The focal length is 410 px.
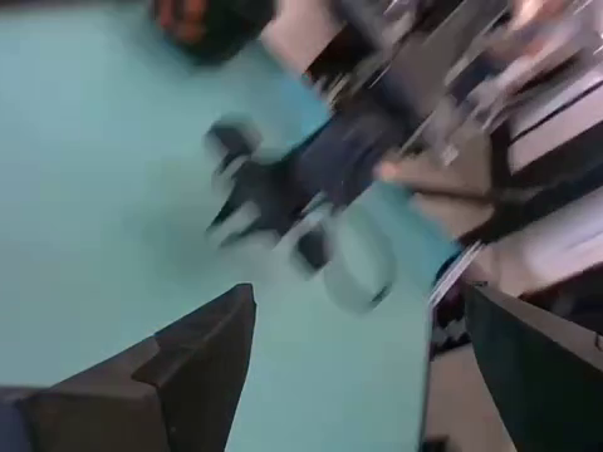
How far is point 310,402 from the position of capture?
456 millimetres

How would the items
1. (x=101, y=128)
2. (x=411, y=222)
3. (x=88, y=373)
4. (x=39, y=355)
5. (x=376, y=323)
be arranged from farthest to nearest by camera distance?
(x=411, y=222) → (x=376, y=323) → (x=101, y=128) → (x=39, y=355) → (x=88, y=373)

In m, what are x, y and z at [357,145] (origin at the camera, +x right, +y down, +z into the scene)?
(0.043, -0.061, 0.306)

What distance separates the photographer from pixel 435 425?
0.589 m

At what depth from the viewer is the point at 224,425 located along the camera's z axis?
0.085 metres

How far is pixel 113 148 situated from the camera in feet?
1.471

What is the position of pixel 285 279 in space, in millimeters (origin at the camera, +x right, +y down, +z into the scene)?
(-19, 69, 525)

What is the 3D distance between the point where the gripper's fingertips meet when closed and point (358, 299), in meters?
0.507

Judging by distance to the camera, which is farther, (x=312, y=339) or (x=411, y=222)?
(x=411, y=222)

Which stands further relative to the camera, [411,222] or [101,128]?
[411,222]

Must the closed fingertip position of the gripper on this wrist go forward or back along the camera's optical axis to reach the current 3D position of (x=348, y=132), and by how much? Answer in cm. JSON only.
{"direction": "forward", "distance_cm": 19.9}

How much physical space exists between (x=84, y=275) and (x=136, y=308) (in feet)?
0.171

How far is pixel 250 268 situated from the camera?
0.495m

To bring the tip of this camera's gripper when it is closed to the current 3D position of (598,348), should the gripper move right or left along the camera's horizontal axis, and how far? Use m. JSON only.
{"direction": "right", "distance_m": 0.034}

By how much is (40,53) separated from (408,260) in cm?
62.6

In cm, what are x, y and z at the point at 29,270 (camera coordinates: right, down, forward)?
(-21.9, 3.6, 33.9)

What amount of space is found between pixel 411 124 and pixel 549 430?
32.1 cm

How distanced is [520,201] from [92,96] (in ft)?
2.397

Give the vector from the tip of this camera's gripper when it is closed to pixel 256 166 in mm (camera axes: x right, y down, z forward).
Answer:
(-59, -78, 293)

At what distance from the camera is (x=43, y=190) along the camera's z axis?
0.377m

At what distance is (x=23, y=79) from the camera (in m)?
0.417

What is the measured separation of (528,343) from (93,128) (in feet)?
1.544

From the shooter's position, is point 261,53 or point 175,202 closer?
point 175,202

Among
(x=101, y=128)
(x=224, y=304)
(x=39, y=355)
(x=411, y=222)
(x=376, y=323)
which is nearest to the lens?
(x=224, y=304)

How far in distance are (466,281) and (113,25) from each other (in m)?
0.792

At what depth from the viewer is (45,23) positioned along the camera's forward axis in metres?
0.469

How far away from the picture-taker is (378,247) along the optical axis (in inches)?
27.95
